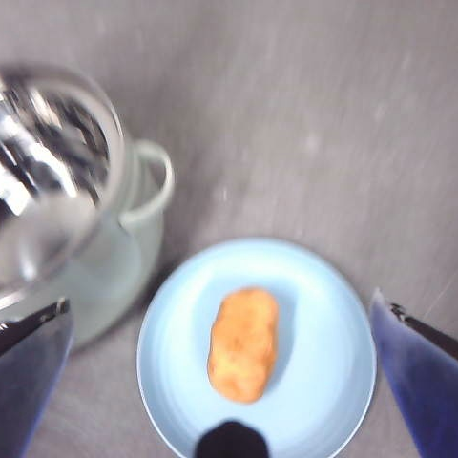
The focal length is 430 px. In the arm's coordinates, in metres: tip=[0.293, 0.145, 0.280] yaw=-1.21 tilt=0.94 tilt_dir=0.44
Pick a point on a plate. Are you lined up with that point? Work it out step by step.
Plate: pixel (311, 407)
Spot straight below the gripper: (254, 429)
Offset right in the picture: about 0.048 m
Offset up in the picture: about 0.016 m
Picture right, in the arm's axes = (cos(yaw), sin(yaw)) = (cos(-1.21), sin(-1.21)) = (0.353, -0.936)
Picture up, in the arm's axes = (-sin(yaw), cos(yaw)) = (0.936, 0.353)
Move = offset right * picture right + offset up * picture up = 0.048 * (0.353, -0.936) + 0.016 * (0.936, 0.353) = (0.032, -0.039) m
Goal = tip + move = (0.293, 0.145) + (0.032, -0.039) = (0.325, 0.106) m
Distance to move = sqrt(0.032^2 + (-0.039)^2) = 0.050 m
Lined up (within 0.02 m)? 0.050 >= 0.02, so no
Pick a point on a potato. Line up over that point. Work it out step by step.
Potato: pixel (243, 331)
Spot straight below the gripper: (254, 429)
Offset right in the picture: about -0.004 m
Offset up in the picture: about 0.063 m
Picture right, in the arm's axes = (cos(yaw), sin(yaw)) = (cos(-1.21), sin(-1.21)) = (0.353, -0.936)
Picture up, in the arm's axes = (-sin(yaw), cos(yaw)) = (0.936, 0.353)
Move = offset right * picture right + offset up * picture up = -0.004 * (0.353, -0.936) + 0.063 * (0.936, 0.353) = (0.058, 0.026) m
Goal = tip + move = (0.293, 0.145) + (0.058, 0.026) = (0.351, 0.171) m
Distance to move = sqrt(0.058^2 + 0.026^2) = 0.064 m
Lined up already (within 0.02 m)? 0.064 >= 0.02, so no
